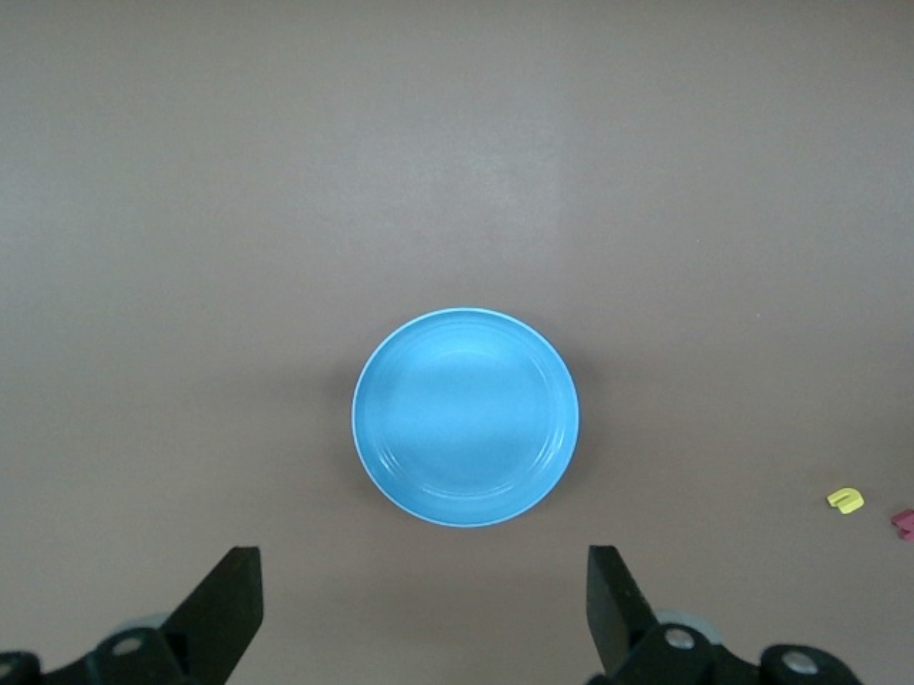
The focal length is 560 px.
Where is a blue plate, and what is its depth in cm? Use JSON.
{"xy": [464, 403], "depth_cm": 50.3}
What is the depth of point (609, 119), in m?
0.468
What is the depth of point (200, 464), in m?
0.516
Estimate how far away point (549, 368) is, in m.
0.486
